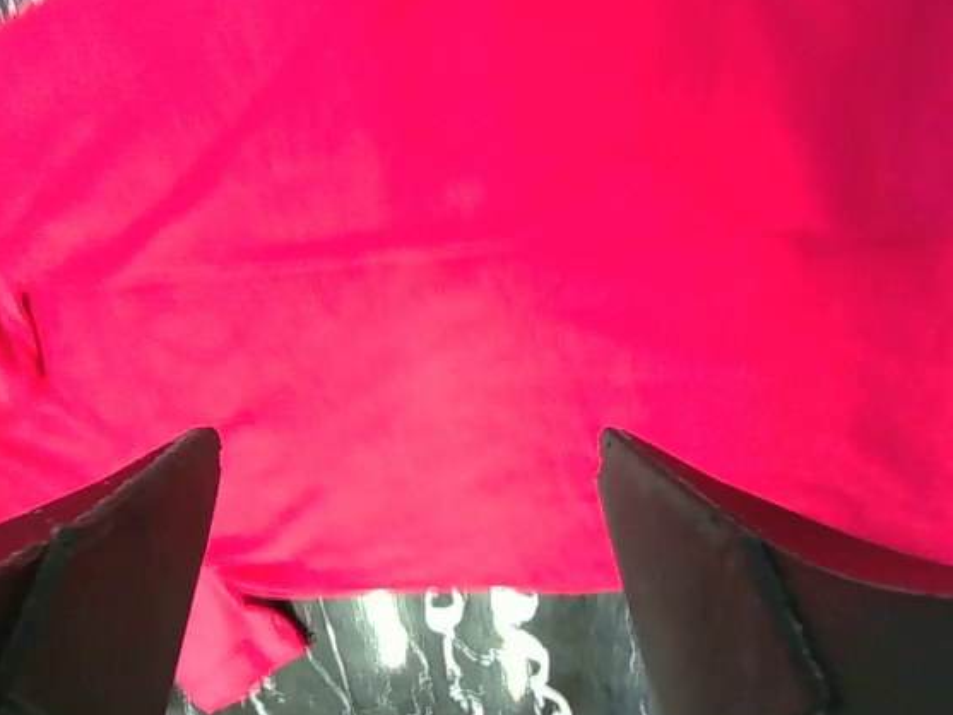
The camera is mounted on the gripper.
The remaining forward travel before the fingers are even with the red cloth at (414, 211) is 4.6 inches.
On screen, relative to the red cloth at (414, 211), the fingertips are lower.
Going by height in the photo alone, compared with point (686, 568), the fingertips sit higher.
